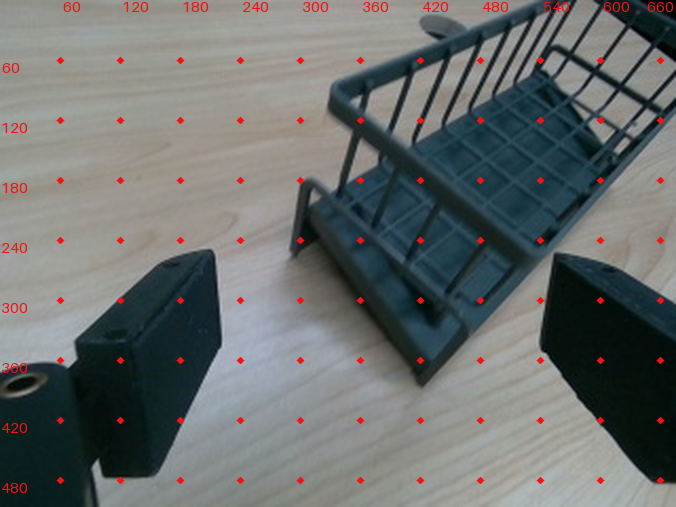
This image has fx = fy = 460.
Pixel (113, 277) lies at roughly 21 cm from the camera.
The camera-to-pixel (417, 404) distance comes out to 21 cm.
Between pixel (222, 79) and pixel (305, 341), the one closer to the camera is pixel (305, 341).
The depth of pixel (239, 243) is 24 cm.
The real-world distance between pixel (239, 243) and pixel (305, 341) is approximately 6 cm.
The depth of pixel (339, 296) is 23 cm.
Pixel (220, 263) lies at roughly 23 cm from the camera.
